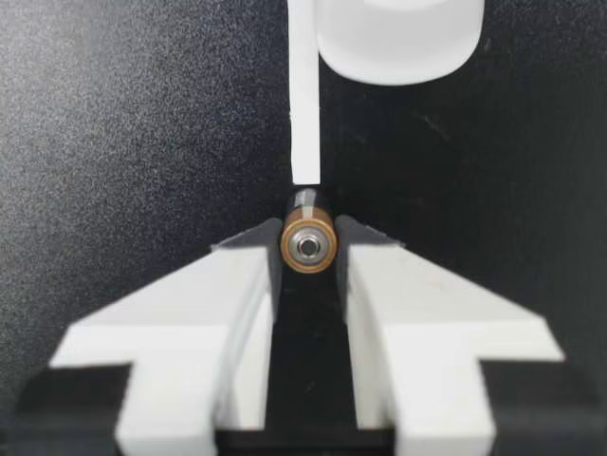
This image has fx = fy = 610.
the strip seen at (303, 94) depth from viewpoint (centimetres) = 18.4
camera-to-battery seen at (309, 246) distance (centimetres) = 13.5
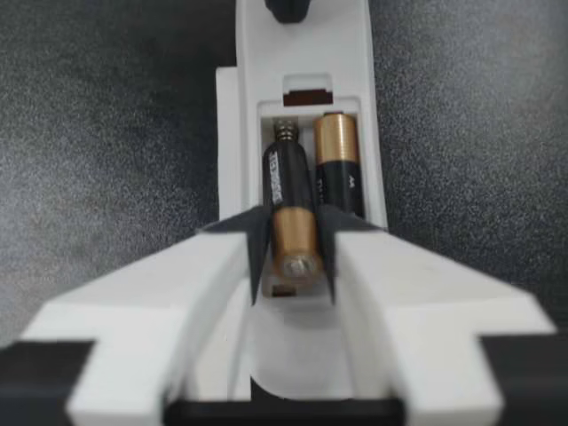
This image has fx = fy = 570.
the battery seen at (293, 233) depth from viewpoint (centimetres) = 13.9
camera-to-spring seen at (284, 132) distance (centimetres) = 17.9
